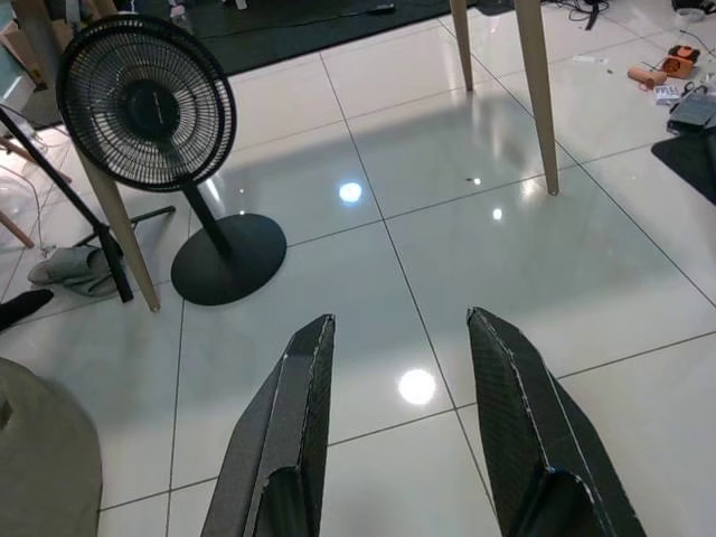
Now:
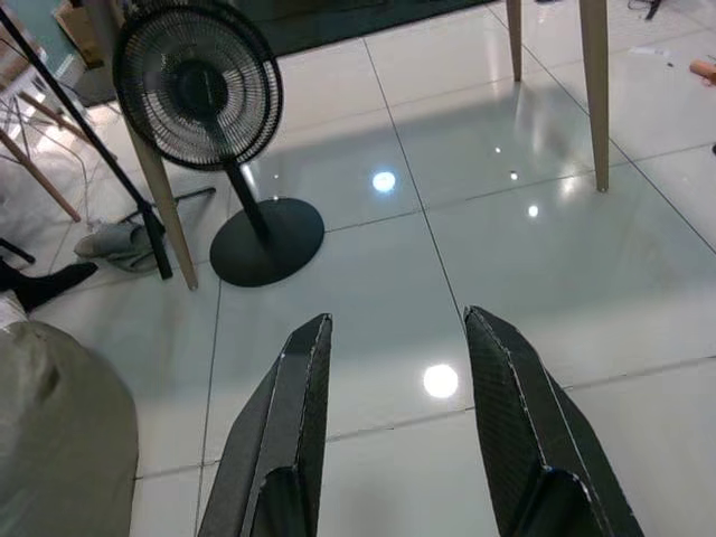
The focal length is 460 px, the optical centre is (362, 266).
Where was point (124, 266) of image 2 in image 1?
[82, 291]
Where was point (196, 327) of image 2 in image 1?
[159, 349]
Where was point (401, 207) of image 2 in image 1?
[361, 218]
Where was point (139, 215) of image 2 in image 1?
[95, 238]
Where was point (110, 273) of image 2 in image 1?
[67, 299]
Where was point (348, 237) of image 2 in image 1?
[311, 250]
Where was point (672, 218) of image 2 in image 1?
[620, 216]
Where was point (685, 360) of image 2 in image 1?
[638, 352]
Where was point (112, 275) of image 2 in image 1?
[69, 301]
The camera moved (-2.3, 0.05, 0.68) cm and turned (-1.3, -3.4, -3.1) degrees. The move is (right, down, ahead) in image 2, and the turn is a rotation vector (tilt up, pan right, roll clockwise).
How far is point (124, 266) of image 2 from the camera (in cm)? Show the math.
Same point in image 1: (82, 291)
Lens distortion: small
Without the rotation = (82, 291) rotated by (1.3, 3.4, 3.1) degrees = (118, 266)
Shift in x = 118 − 124 = -6 px, too small to triangulate
Depth by eye ≈ 129.1 cm
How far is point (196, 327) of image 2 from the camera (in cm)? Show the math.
Same point in image 1: (159, 349)
Lens distortion: small
Without the rotation = (159, 349) rotated by (1.3, 3.4, 3.1) degrees = (188, 326)
Shift in x = 188 − 196 = -8 px, too small to triangulate
Depth by eye ≈ 110.4 cm
